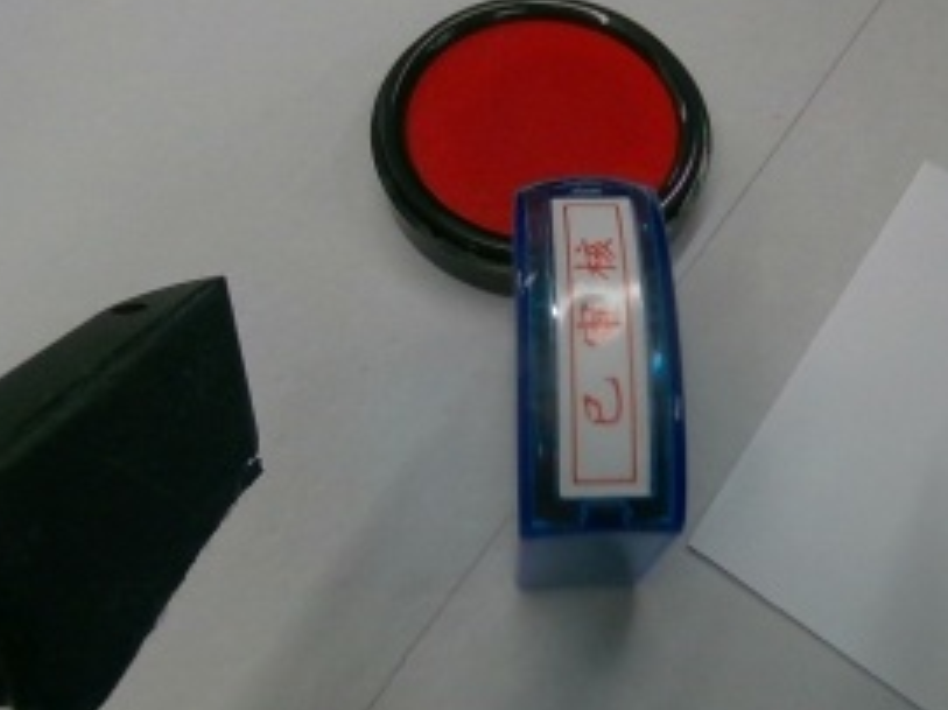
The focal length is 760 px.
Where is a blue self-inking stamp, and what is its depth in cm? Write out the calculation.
Position in the image: (603, 435)
Opposite edges: (520, 383), (681, 381)
Size in pixels = sqrt((681 - 520)^2 + (383 - 381)^2) = 161 px
Physical size: about 1.9 cm
Depth = focal length * physical size / size in pixels = 760 * 1.9 / 161 = 9.0 cm
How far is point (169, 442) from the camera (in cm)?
7.4
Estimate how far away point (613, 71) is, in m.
0.16
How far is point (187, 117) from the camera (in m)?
0.17
